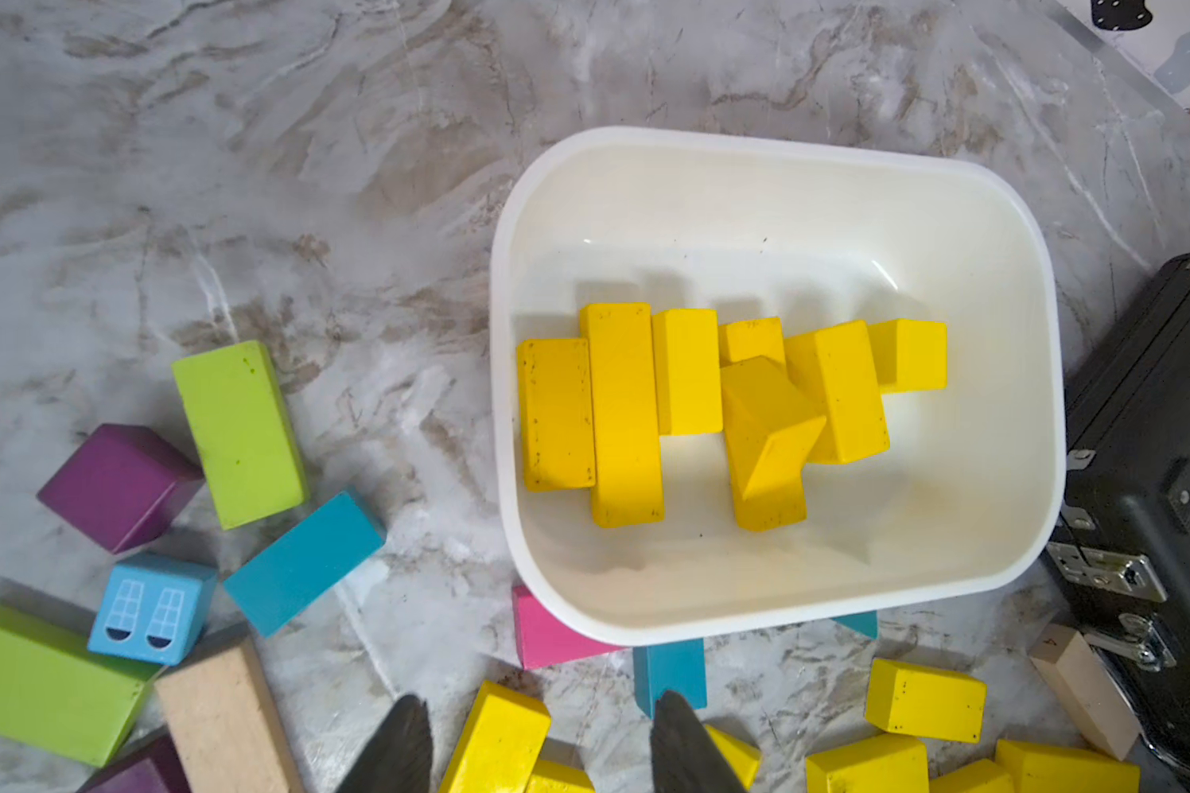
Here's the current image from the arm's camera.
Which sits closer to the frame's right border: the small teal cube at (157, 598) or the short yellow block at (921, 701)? the short yellow block
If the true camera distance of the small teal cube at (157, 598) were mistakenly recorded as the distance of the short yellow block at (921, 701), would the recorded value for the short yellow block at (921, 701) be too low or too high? too low
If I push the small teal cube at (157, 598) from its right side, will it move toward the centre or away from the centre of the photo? away from the centre
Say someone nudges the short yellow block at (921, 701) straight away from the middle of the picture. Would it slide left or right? right
